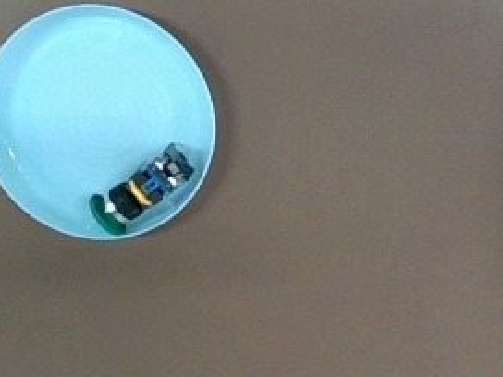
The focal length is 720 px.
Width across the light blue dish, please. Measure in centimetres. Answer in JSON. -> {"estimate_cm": 18.5}
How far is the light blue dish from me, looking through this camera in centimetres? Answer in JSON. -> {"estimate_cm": 56.3}
